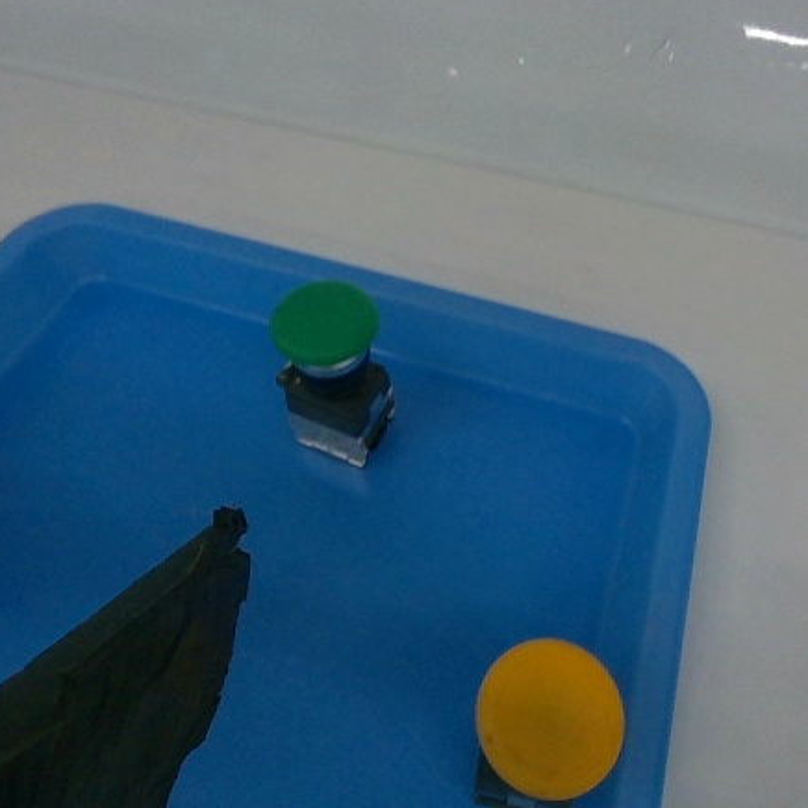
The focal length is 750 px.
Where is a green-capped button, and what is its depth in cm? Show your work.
Position in the image: (325, 328)
Endpoints: (269, 326), (378, 326)
Size in pixels = 378 - 269 = 109 px
Actual size ≈ 4.0 cm
Distance = focal length × actual size / size in pixels = 750 × 4.0 / 109 = 27.5 cm
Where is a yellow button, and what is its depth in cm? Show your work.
Position in the image: (547, 721)
Endpoints: (475, 722), (625, 722)
Size in pixels = 625 - 475 = 150 px
Actual size ≈ 4.0 cm
Distance = focal length × actual size / size in pixels = 750 × 4.0 / 150 = 20.0 cm
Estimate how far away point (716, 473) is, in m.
0.336
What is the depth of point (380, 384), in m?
0.302
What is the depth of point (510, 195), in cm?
45.2
